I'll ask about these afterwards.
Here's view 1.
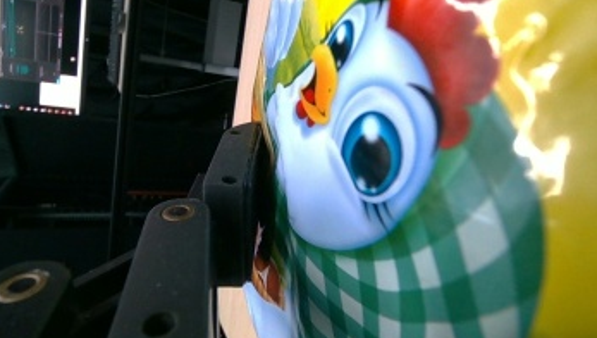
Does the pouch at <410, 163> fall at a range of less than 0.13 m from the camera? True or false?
True.
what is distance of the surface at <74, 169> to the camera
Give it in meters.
1.71 m.
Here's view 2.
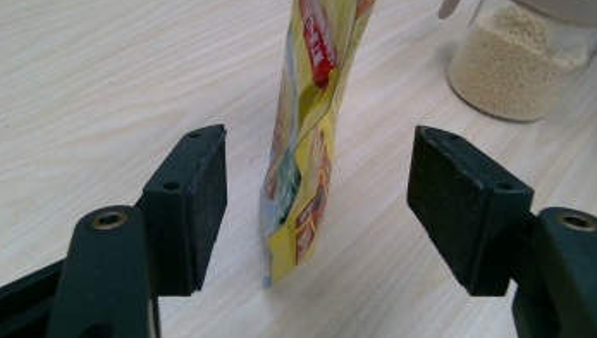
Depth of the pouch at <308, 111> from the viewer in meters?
0.09 m.
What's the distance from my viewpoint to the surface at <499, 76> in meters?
0.24 m.
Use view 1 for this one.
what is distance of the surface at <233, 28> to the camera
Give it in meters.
1.63 m.
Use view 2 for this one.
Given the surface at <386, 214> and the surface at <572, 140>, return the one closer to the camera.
The surface at <386, 214>.
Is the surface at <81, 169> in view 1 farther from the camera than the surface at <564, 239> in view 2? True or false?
True.
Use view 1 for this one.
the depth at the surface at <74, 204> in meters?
1.73 m.
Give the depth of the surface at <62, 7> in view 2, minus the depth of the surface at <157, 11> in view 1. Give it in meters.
-1.55 m.
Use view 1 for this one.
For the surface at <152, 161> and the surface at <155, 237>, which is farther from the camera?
The surface at <152, 161>.
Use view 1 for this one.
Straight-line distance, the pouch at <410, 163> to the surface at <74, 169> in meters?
1.97 m.
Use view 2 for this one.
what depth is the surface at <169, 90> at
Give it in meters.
0.24 m.
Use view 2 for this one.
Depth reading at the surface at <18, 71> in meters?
0.24 m.
